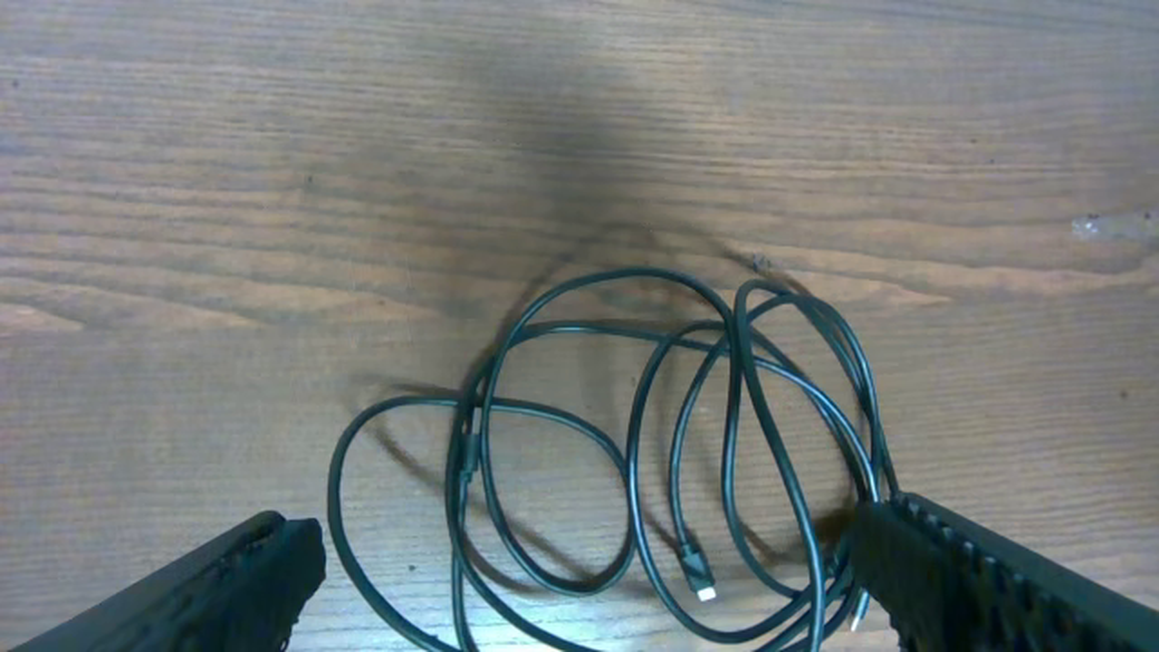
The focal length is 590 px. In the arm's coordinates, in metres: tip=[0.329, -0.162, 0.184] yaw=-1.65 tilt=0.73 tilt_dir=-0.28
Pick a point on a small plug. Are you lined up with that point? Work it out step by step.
Small plug: pixel (694, 562)
Going straight down, the gripper lands at: (507, 499)
Error right in the image ≈ 0.089 m
Error up in the image ≈ -0.028 m
Image right, in the arm's axes = (cos(yaw), sin(yaw)) = (cos(-1.65), sin(-1.65)) = (-0.079, -0.997)
Image up, in the arm's axes = (-sin(yaw), cos(yaw)) = (0.997, -0.079)
Move = error right · image right + error up · image up = 0.089 · (-0.079, -0.997) + (-0.028) · (0.997, -0.079) = (-0.035, -0.087) m
New position = tip + move = (0.329, -0.162) + (-0.035, -0.087) = (0.294, -0.249) m
Length of the move = √((-0.035)² + (-0.087)²) = 0.094 m
Lined up (within 0.02 m)? 0.094 ≥ 0.02, so no
